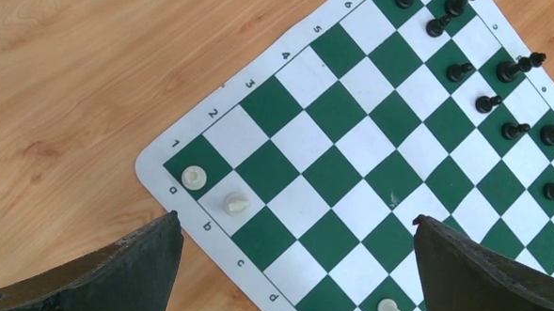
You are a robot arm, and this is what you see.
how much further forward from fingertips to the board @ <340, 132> 157 millimeters.
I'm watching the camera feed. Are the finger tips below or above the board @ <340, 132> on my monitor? Below.
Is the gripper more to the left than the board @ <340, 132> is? Yes.
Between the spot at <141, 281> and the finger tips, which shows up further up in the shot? The finger tips.
